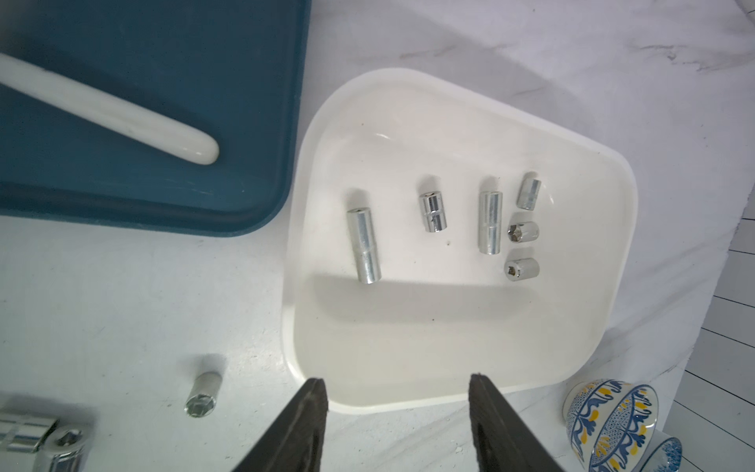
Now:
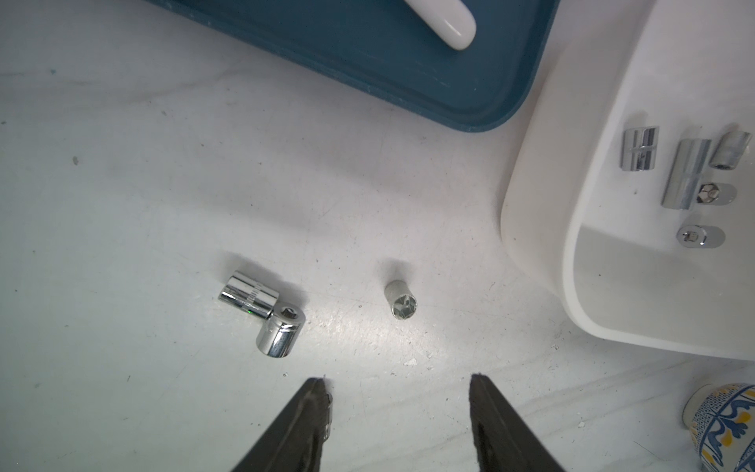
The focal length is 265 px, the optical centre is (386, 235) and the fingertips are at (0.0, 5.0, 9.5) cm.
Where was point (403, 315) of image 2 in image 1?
[202, 412]
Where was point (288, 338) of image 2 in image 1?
[72, 465]
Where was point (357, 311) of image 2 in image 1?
[166, 411]
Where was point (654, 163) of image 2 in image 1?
[446, 223]
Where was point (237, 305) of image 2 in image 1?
out of view
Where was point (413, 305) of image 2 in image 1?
[212, 400]
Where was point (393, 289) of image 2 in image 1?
[198, 384]
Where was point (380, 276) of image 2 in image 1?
[185, 373]
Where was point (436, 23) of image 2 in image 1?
[166, 150]
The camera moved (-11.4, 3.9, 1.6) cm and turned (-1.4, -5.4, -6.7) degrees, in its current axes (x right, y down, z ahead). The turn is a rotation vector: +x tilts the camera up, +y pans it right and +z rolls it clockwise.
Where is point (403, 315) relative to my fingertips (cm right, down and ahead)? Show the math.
Same point in image 1: (202, 412)
Lens distortion: small
Without the rotation = (202, 412) rotated by (1.4, 5.4, 6.7) degrees = (222, 373)
Disparity in x = 222 - 403 = -181 px
Pixels from centre = 222 - 386 = -164 px
Depth = (focal length * move right - pixels from centre * move ahead) / disparity = (265 * (-11.4) - (-164) * 1.6) / (-181) = (-3021 - (-262.4)) / (-181) = -2758.6 / (-181) = 15.2 cm
Right of the camera ≈ 1.0 cm
Down from the camera ≈ 4.3 cm
Offset = (right, down, depth) - fingertips = (1.0, 4.3, 15.2) - (0.0, 5.0, 9.5) = (1.0, -0.7, 5.7) cm
Would closing now pinch that exact spot? no
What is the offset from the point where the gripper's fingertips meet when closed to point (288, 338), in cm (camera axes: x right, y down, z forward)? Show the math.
Same point in image 1: (72, 465)
Lens distortion: small
Without the rotation = (72, 465) rotated by (1.4, 5.4, 6.7) degrees = (110, 400)
Disparity in x = 110 - 288 = -178 px
Pixels from centre = 110 - 386 = -276 px
Depth = (focal length * move right - pixels from centre * move ahead) / disparity = (265 * (-11.4) - (-276) * 1.6) / (-178) = (-3021 - (-441.6)) / (-178) = -2579.4 / (-178) = 14.5 cm
Right of the camera ≈ -5.4 cm
Down from the camera ≈ 5.3 cm
Offset = (right, down, depth) - fingertips = (-5.4, 5.3, 14.5) - (0.0, 5.0, 9.5) = (-5.4, 0.3, 5.0) cm
Would closing now pinch that exact spot? no
